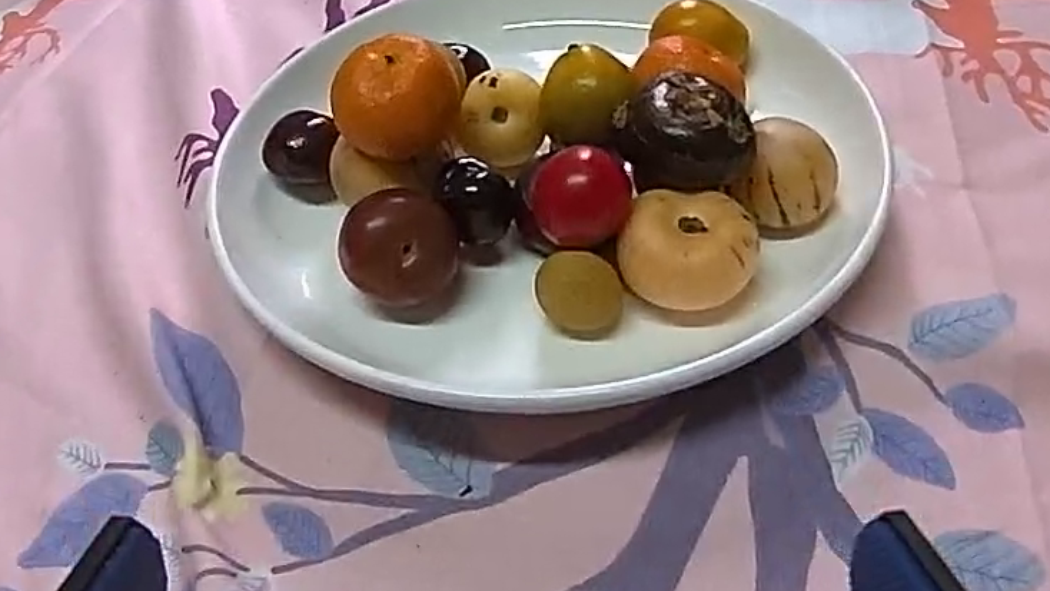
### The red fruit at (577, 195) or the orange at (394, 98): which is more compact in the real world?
the red fruit

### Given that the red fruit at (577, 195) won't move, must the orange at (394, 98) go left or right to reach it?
right

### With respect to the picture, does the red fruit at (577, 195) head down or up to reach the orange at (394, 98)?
up

